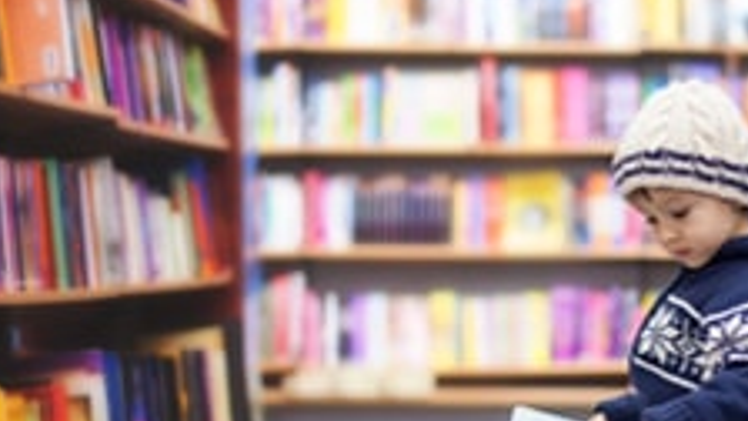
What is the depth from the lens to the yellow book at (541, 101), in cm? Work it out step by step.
Opposite edges: (538, 67), (538, 146)
True size across the view ≈ 24.7 cm
Apparent size = 146 - 67 = 79 px
Focal length ≈ 1700 px
Depth = focal length · true size / apparent size = 1700 · 24.7 / 79 = 531.5 cm
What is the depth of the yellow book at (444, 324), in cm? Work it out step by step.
Opposite edges: (444, 290), (446, 367)
True size across the view ≈ 24.3 cm
Apparent size = √((446 - 444)² + (367 - 290)²) = 77 px
Depth = focal length · true size / apparent size = 1700 · 24.3 / 77 = 536.5 cm
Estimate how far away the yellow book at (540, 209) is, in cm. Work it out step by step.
Opposite edges: (536, 170), (536, 248)
True size across the view ≈ 24.5 cm
Apparent size = 248 - 170 = 78 px
Depth = focal length · true size / apparent size = 1700 · 24.5 / 78 = 534.0 cm
